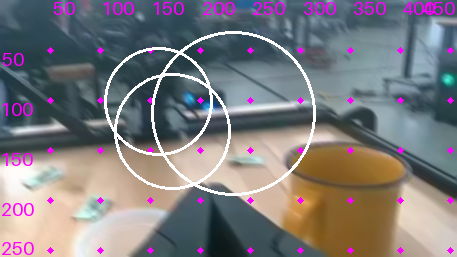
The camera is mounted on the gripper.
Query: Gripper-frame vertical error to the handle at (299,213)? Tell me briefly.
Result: That's 11.3 centimetres down, gripper frame.
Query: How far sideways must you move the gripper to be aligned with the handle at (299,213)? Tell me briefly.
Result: 9.6 centimetres right or so.
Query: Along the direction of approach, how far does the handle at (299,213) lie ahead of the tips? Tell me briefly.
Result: I'd say 18.5 centimetres.
